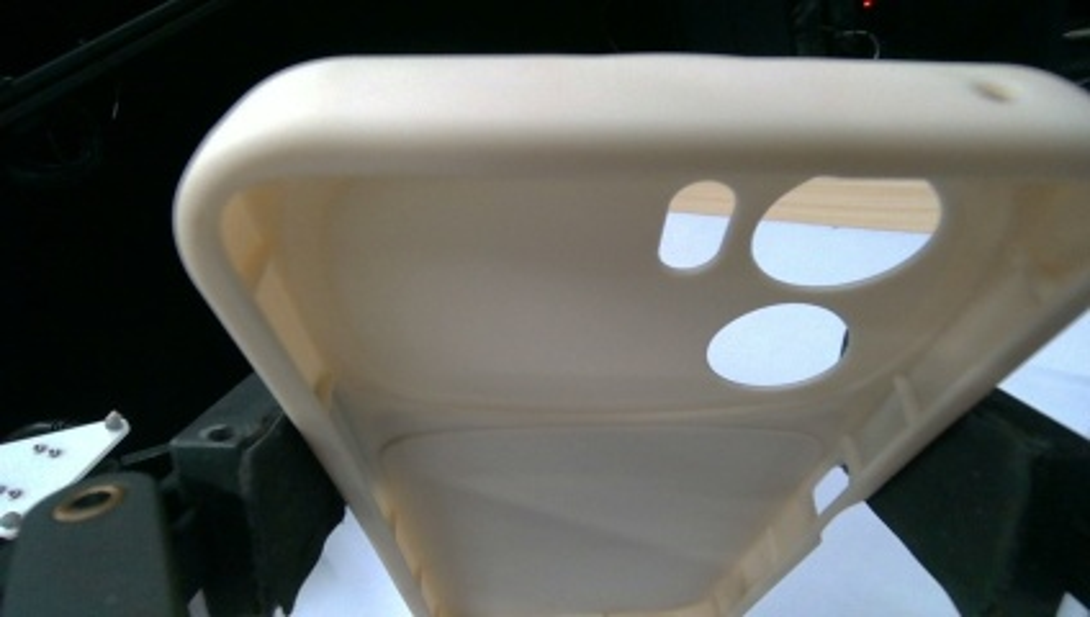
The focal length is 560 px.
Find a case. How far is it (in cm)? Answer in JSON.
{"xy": [538, 386], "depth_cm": 7.3}
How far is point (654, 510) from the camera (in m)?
0.095
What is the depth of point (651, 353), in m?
0.069
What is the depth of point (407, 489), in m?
0.089
